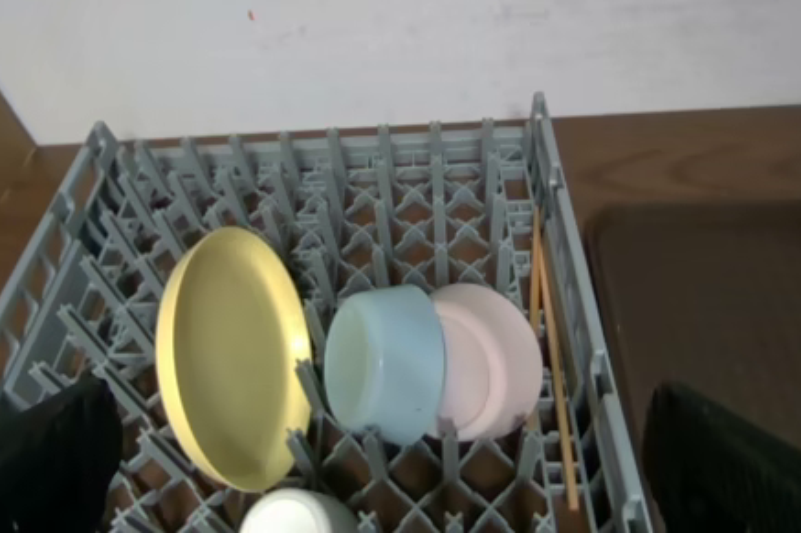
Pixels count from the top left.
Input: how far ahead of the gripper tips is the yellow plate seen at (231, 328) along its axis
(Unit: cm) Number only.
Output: 28.8
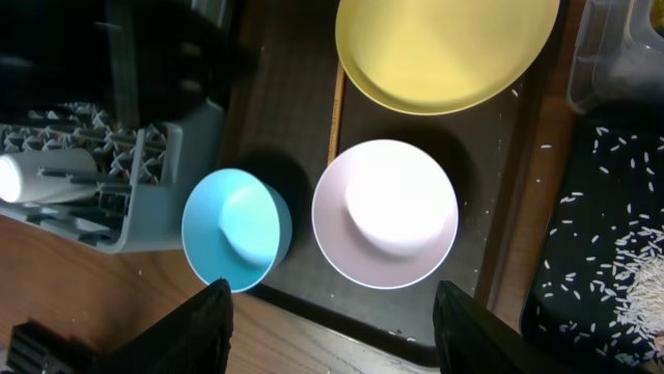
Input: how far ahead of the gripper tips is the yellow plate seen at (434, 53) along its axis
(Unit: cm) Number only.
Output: 25.8
